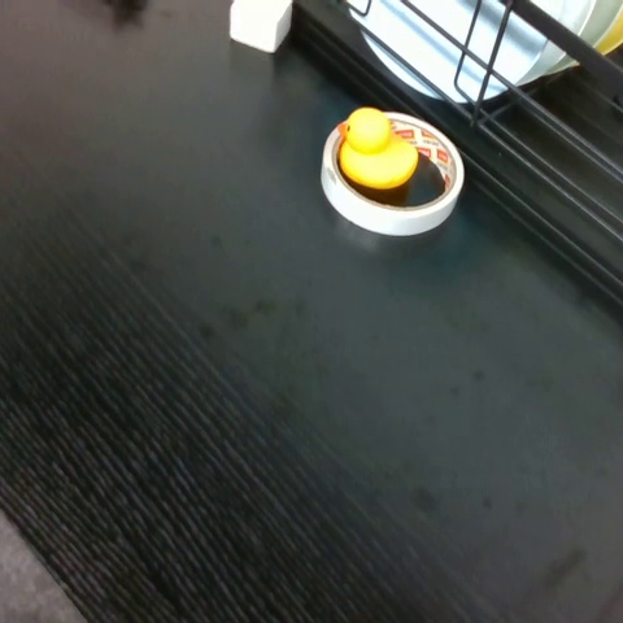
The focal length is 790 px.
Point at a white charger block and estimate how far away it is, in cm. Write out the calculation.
Pixel: (258, 22)
Edges: (230, 26), (290, 26)
Apparent size = 290 - 230 = 60 px
Actual size ≈ 4.2 cm
Depth = focal length × actual size / apparent size = 790 × 4.2 / 60 = 55.3 cm
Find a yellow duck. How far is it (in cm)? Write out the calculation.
Pixel: (377, 158)
Edges: (344, 122), (402, 185)
Apparent size = √((402 - 344)² + (185 - 122)²) = 86 px
Actual size ≈ 5.5 cm
Depth = focal length × actual size / apparent size = 790 × 5.5 / 86 = 50.5 cm
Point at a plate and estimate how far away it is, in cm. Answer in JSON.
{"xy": [397, 25], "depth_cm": 57.0}
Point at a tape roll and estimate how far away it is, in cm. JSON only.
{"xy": [371, 214], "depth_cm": 49.8}
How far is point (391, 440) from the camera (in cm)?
42.7
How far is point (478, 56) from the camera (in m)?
0.539
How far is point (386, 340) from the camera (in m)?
0.460
